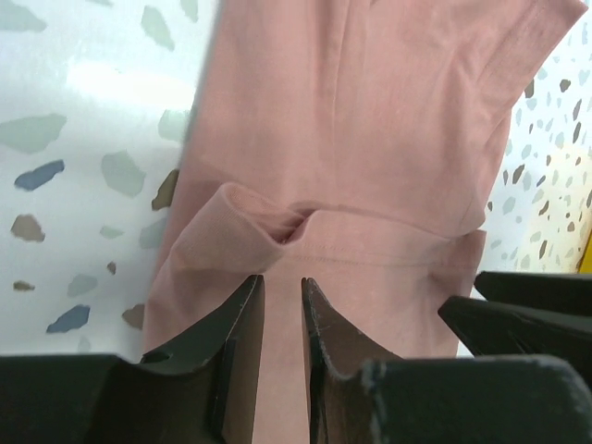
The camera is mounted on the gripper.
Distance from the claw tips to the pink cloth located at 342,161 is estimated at seven centimetres.
